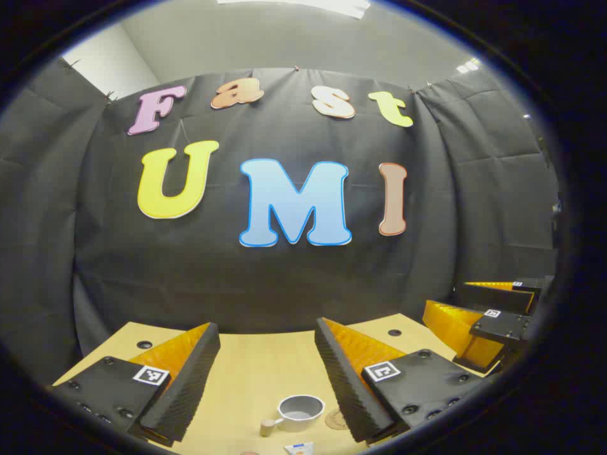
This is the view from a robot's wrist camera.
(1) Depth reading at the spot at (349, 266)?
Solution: Approx. 79.2 cm.
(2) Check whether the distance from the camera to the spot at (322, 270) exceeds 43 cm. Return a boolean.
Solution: True
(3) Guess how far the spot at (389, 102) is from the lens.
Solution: Approx. 92.6 cm.
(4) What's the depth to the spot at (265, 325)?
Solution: Approx. 71.2 cm.
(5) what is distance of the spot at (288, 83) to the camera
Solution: Approx. 79.1 cm.
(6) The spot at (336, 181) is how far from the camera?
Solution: Approx. 77.0 cm.
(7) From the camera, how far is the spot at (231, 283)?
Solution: Approx. 69.2 cm.
